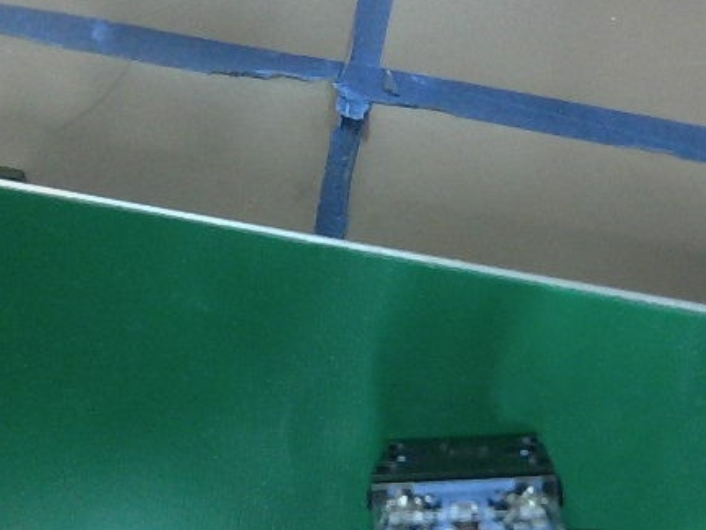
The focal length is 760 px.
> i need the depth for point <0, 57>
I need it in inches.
9.4 in
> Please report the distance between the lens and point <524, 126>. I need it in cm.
22.0 cm
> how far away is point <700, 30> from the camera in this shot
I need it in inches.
8.4 in
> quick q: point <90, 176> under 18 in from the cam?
Yes
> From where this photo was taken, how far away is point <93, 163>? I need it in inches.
9.3 in
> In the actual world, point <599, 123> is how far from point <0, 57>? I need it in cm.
17.9 cm
